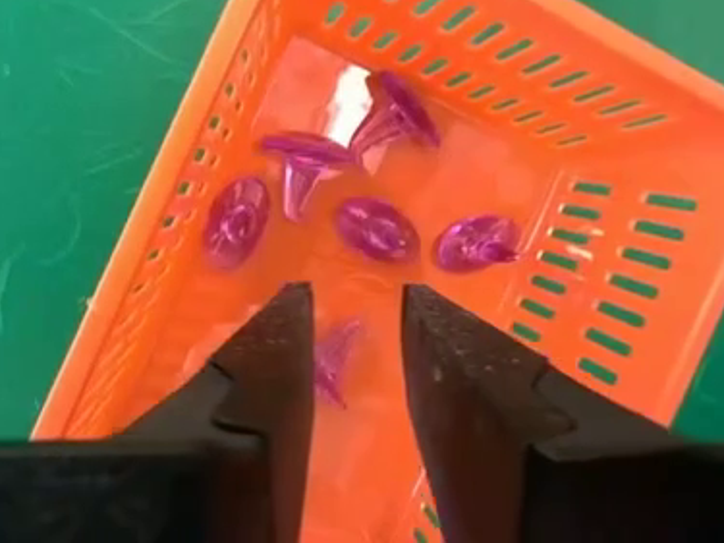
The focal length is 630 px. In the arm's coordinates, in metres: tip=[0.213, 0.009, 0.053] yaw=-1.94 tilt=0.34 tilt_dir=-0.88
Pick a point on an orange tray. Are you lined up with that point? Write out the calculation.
Orange tray: at (684, 155)
Where the gripper would land: (305, 263)
Gap right in the picture ≈ 0.078 m
Gap up in the picture ≈ 0.027 m
Picture right, in the arm's axes = (cos(yaw), sin(yaw)) = (cos(-1.94), sin(-1.94)) = (-0.361, -0.933)
Picture up, in the arm's axes = (-sin(yaw), cos(yaw)) = (0.933, -0.361)
Move = gap right × picture right + gap up × picture up = 0.078 × (-0.361, -0.933) + 0.027 × (0.933, -0.361) = (-0.003, -0.083) m
New position = tip + move = (0.213, 0.009) + (-0.003, -0.083) = (0.210, -0.074) m
Length of the move = √((-0.003)² + (-0.083)²) = 0.083 m
Lined up (within 0.02 m)? 0.083 ≥ 0.02, so no
